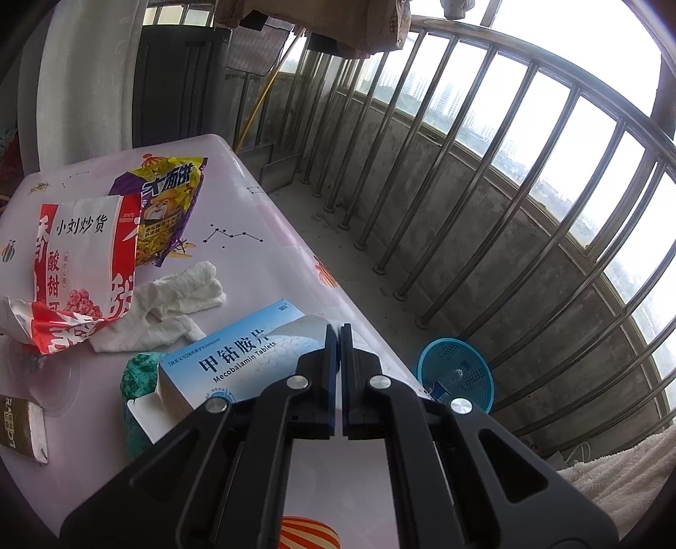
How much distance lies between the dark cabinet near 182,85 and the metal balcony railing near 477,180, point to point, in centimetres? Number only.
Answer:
103.4
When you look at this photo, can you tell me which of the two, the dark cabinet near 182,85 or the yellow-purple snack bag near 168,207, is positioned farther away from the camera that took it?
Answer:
dark cabinet
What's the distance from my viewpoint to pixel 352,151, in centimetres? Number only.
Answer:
115.8
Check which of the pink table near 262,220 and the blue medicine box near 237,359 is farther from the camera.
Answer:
pink table
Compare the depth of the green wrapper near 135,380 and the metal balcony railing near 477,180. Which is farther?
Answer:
metal balcony railing
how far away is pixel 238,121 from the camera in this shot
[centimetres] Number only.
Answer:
132.2
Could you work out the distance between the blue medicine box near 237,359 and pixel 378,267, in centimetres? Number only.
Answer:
98.8
